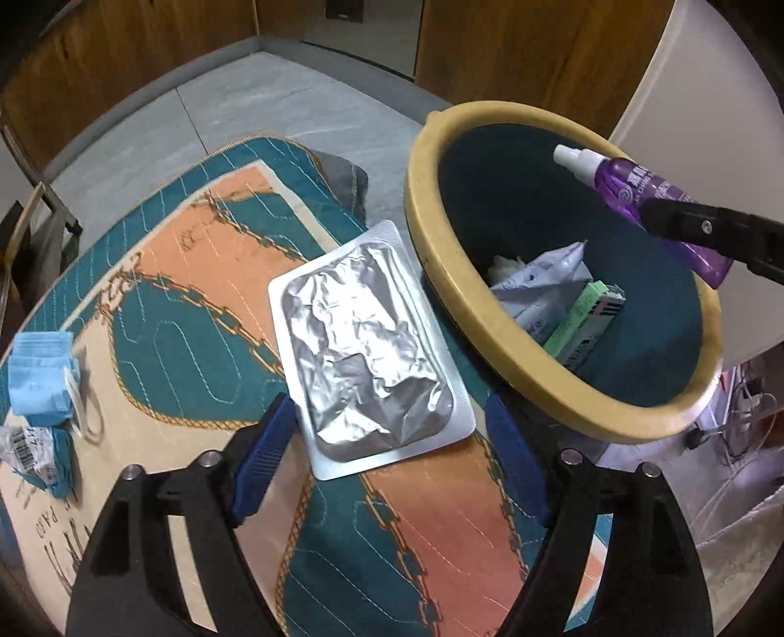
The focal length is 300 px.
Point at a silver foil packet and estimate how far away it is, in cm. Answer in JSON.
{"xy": [377, 388], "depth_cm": 11.6}
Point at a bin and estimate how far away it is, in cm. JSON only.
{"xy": [485, 186], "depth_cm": 23.1}
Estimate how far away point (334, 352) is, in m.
0.122
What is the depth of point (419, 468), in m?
0.109
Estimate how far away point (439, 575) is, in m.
0.091
